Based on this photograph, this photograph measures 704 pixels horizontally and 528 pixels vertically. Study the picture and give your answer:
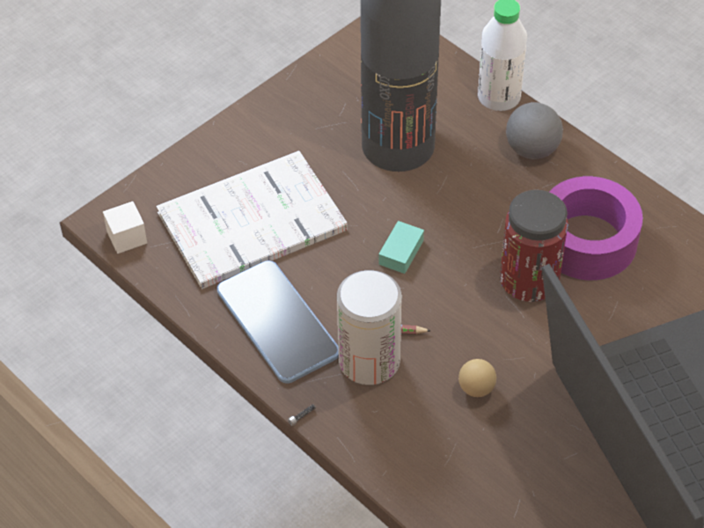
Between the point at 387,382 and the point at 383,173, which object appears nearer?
the point at 387,382

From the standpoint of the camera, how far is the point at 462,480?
161.6 centimetres

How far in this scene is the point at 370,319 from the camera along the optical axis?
5.232ft

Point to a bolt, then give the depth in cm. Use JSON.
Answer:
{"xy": [300, 415], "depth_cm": 165.8}

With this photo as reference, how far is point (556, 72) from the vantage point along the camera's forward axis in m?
2.969

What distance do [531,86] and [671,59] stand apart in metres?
0.277

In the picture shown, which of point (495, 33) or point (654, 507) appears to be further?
point (495, 33)

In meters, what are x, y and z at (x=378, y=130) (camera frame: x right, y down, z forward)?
(0.031, -0.154, 1.829)

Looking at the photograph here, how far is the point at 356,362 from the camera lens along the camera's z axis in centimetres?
165.6

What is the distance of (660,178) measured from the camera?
2805 mm

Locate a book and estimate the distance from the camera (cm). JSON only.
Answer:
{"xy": [251, 219], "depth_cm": 181.7}

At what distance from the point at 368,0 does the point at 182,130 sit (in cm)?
123.1

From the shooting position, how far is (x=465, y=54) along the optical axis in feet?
6.547

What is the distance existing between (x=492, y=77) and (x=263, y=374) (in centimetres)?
47.3

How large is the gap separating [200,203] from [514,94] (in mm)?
406

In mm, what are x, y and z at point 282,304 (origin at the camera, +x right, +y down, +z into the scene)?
(-77, 45, 1746)

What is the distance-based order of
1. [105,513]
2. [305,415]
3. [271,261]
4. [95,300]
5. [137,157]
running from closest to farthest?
[105,513], [305,415], [271,261], [95,300], [137,157]

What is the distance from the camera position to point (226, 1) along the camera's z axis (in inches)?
122.00

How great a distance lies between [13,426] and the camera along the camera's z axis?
4.302ft
